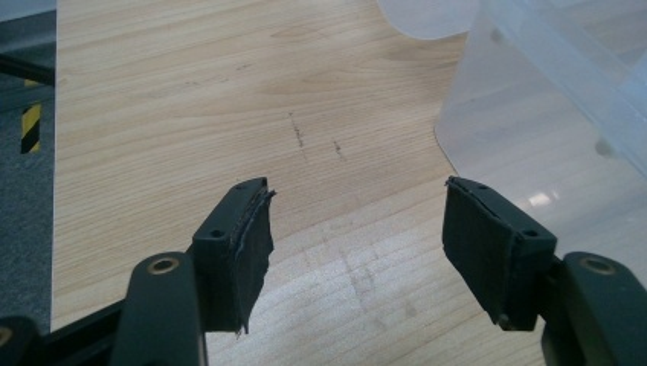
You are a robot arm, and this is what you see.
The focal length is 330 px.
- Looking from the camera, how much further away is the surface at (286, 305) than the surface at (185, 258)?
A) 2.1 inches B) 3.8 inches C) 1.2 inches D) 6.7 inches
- B
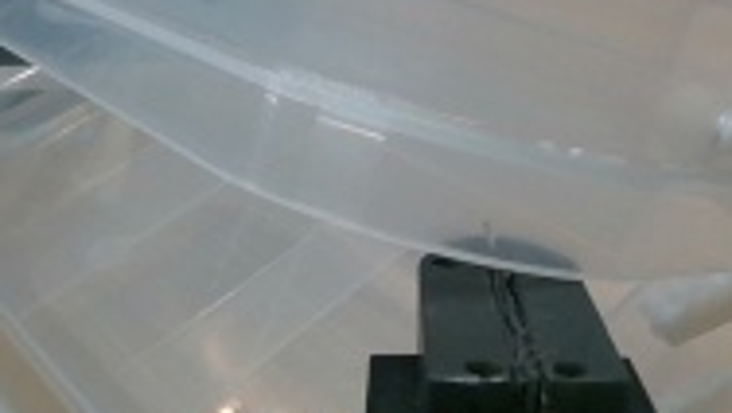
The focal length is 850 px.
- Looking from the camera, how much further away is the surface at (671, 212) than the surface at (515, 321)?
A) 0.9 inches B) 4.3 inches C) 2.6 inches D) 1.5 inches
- A
